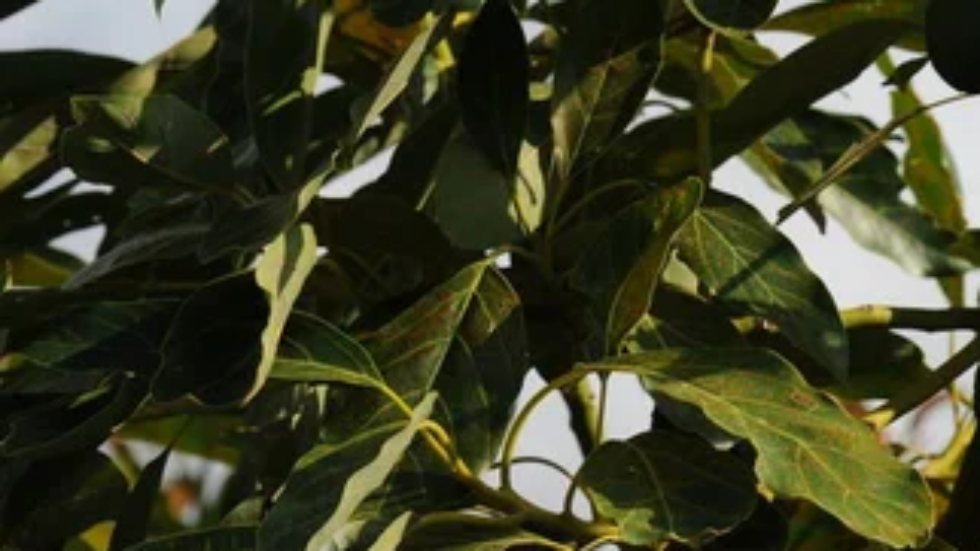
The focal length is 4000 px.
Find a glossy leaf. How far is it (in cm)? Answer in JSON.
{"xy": [795, 436], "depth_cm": 162.9}
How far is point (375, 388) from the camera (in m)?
1.709
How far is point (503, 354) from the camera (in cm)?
171.5
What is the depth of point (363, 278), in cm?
197.6
